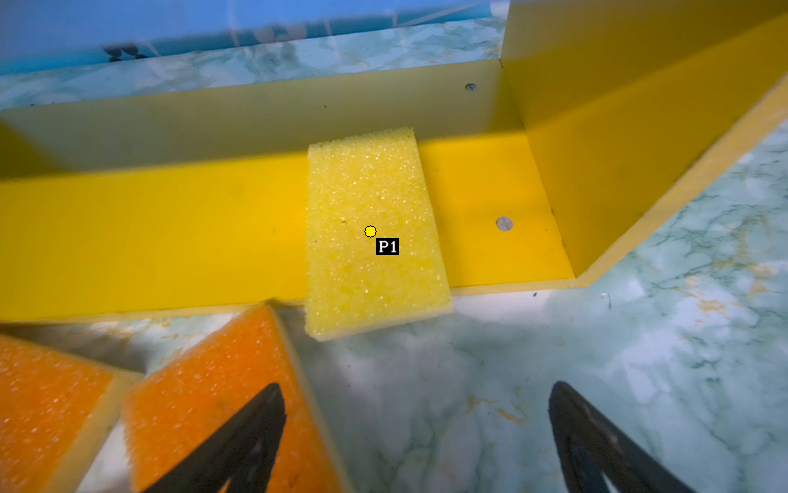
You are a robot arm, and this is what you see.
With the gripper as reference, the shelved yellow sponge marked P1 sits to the left.
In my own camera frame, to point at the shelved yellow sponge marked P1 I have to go up.
